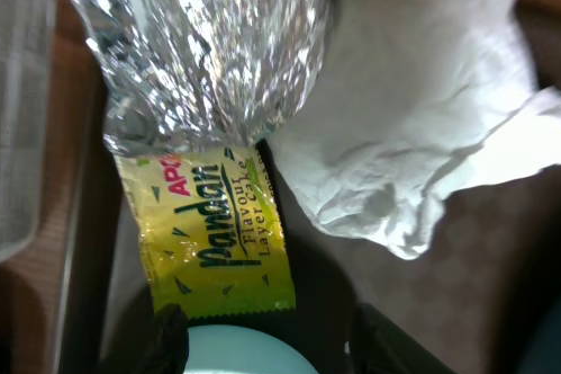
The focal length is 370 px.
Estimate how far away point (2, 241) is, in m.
0.117
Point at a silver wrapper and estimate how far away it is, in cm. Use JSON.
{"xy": [228, 90], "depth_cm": 10.1}
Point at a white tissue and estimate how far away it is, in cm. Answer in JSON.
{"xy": [427, 121], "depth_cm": 12.5}
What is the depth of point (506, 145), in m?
0.124
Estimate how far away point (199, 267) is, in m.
0.138
